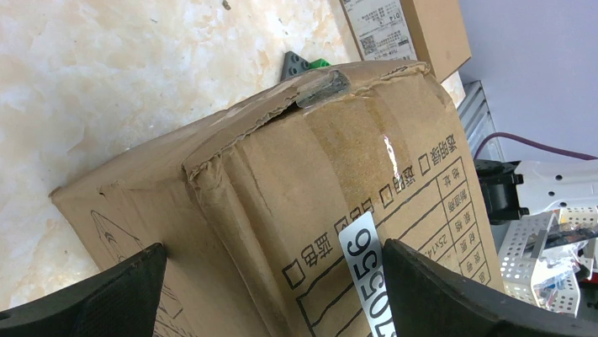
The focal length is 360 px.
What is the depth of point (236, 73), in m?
0.389
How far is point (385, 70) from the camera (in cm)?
15.8
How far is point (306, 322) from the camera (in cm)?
12.3
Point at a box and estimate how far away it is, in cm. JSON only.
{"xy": [404, 29], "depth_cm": 45.4}
